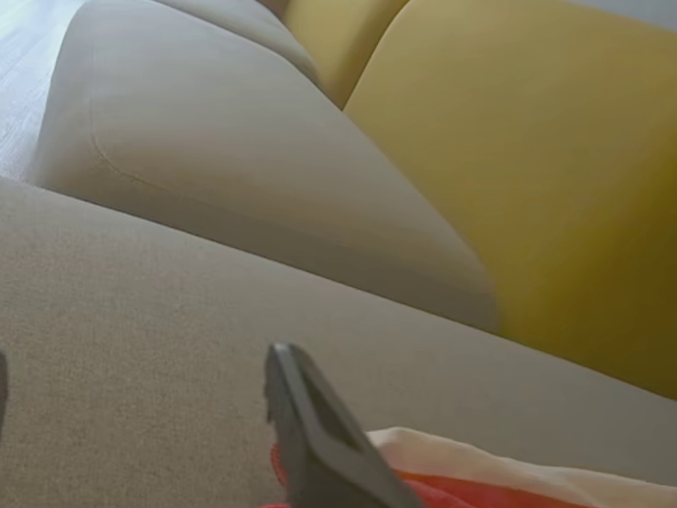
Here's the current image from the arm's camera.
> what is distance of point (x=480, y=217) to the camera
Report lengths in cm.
Depth: 107.6 centimetres.
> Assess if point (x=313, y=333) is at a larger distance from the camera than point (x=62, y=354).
Yes
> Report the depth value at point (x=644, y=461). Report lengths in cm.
50.7 centimetres, roughly.
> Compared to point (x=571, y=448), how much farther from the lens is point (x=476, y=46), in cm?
Roughly 85.7 centimetres farther from the camera.
